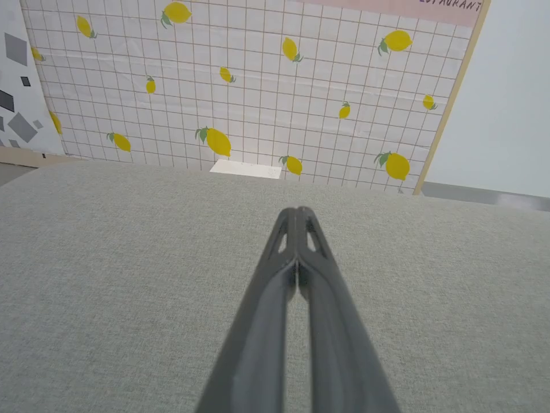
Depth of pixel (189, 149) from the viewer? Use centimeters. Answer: Roughly 89.2 cm.
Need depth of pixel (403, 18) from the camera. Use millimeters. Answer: That's 635 mm.
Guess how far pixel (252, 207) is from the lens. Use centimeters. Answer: 34.2 cm, roughly.
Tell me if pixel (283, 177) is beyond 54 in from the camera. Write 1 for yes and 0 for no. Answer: 0
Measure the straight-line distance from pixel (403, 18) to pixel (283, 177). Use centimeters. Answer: It comes to 51.7 cm.
